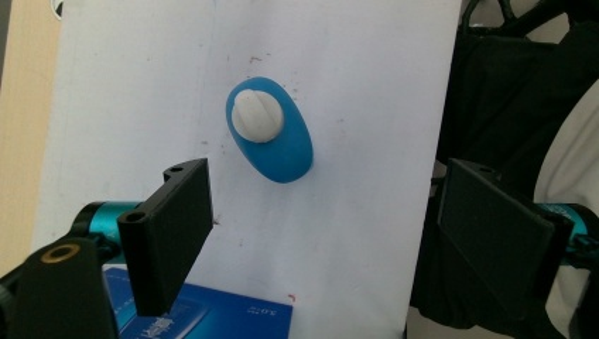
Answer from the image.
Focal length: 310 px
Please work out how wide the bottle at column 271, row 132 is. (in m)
roughly 0.049 m
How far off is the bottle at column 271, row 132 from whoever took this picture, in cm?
I'd say 19.6 cm.
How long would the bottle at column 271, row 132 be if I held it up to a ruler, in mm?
Around 81 mm long.
